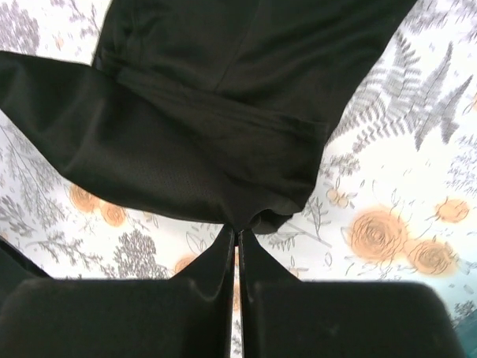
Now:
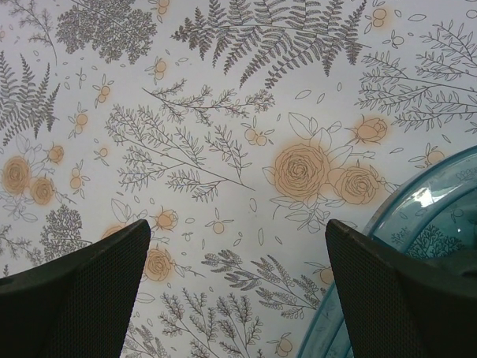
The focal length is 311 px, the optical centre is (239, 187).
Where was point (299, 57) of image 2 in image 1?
[391, 127]
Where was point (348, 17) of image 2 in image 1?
[448, 93]
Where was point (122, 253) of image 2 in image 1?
on the gripper
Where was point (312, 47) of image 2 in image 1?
[406, 118]
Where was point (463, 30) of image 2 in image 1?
out of view
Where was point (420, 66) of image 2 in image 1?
out of view
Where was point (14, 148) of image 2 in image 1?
hidden
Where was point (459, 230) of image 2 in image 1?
out of view
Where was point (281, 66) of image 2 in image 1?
[371, 132]
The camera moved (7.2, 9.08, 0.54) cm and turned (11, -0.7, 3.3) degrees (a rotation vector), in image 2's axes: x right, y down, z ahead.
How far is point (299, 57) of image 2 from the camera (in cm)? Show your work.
Same point in image 1: (391, 127)
Lens distortion: small
Corrected for the turn = (391, 127) rotated by (-11, 0.7, -3.3) degrees = (391, 179)
Shift in y = 179 - 57 = 122 px
Pixels from centre = 179 - 187 = -8 px
Depth = (focal length · move down - pixels from centre · move ahead) / shift = (311 · 9.08 - (-8) · 0.54) / 122 = (2823.88 - (-4.32)) / 122 = 2828.2 / 122 = 23.2 cm
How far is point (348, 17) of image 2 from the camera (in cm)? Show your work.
Same point in image 1: (448, 93)
Lens distortion: small
Corrected for the turn = (448, 93) rotated by (-11, 0.7, -3.3) degrees = (441, 143)
Shift in y = 143 - 17 = 126 px
Pixels from centre = 143 - 187 = -44 px
Depth = (focal length · move down - pixels from centre · move ahead) / shift = (311 · 9.08 - (-44) · 0.54) / 126 = (2823.88 - (-23.76)) / 126 = 2847.64 / 126 = 22.6 cm
